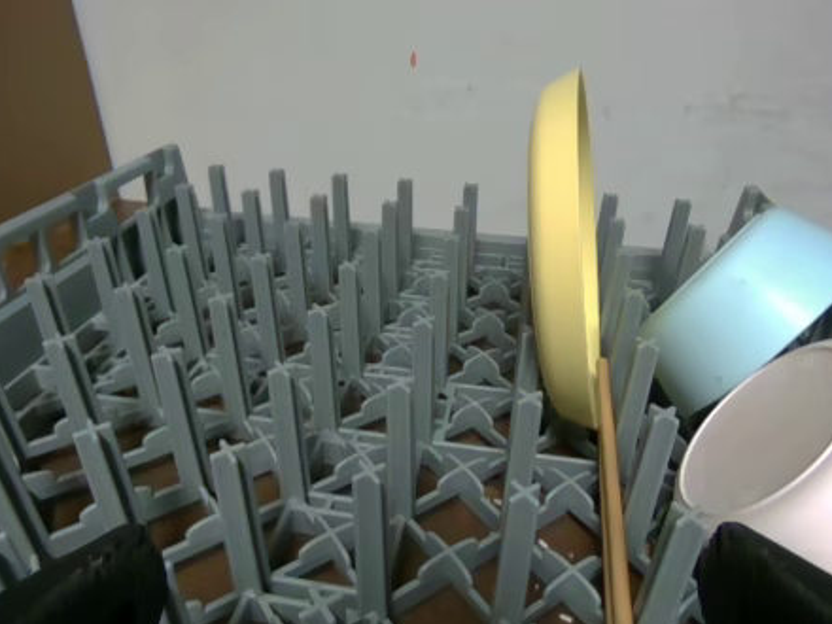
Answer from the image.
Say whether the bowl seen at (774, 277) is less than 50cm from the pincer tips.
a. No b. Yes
b
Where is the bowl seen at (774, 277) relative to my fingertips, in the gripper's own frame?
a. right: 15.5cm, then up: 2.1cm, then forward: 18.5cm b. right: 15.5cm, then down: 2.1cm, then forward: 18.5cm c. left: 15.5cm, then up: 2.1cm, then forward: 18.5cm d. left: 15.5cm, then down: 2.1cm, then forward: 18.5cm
b
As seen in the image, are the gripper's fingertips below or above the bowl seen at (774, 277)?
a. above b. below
b
